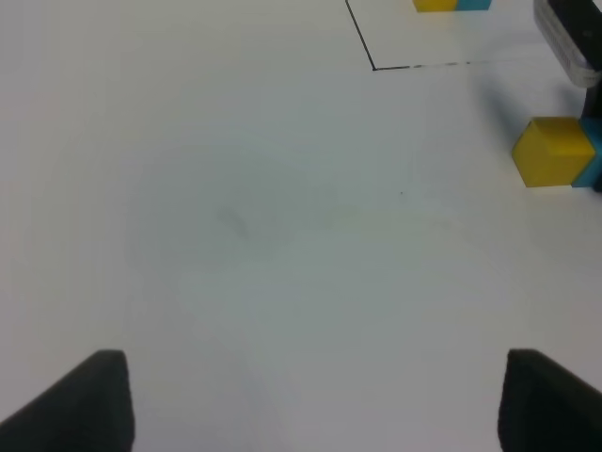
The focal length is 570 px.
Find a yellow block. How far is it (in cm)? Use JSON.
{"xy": [552, 151], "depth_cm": 43.4}
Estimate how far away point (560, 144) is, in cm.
43.7
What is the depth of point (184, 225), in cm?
41.3
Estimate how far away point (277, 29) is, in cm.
54.7
